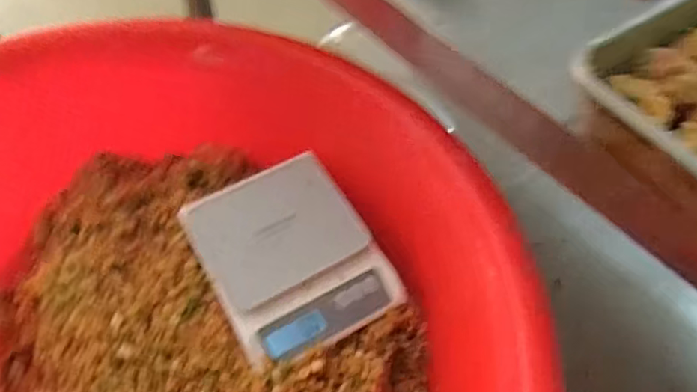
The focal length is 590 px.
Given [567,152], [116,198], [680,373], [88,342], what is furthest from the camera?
[680,373]

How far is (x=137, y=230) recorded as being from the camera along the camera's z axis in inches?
23.36

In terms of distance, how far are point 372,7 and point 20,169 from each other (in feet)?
1.358

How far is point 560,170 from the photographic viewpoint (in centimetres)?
41.0

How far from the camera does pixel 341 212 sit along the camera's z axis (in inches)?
22.62

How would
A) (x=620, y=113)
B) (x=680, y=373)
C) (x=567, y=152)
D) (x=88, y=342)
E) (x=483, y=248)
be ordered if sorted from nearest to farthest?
(x=620, y=113) → (x=567, y=152) → (x=483, y=248) → (x=88, y=342) → (x=680, y=373)

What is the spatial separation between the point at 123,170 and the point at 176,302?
176mm

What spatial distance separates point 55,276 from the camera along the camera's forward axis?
0.548 m

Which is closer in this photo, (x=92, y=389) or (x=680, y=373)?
(x=92, y=389)

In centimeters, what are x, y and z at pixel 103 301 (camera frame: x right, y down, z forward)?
(-22.3, 9.6, 53.9)

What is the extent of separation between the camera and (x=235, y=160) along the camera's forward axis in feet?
2.054

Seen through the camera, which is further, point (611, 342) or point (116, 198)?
point (611, 342)

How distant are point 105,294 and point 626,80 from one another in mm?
462

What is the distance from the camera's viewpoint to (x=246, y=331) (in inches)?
20.19

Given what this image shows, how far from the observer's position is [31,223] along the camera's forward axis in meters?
0.649

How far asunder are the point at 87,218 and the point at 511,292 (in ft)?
1.379

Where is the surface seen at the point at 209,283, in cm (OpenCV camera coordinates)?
(-12.7, 8.0, 54.1)

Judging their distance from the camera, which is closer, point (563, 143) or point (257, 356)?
point (563, 143)

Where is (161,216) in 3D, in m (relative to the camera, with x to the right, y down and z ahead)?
(-0.190, 0.021, 0.602)

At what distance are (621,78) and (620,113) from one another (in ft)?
0.147

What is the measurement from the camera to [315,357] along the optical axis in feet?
1.689

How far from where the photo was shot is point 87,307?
0.535 metres

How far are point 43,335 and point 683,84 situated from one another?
1.775 feet
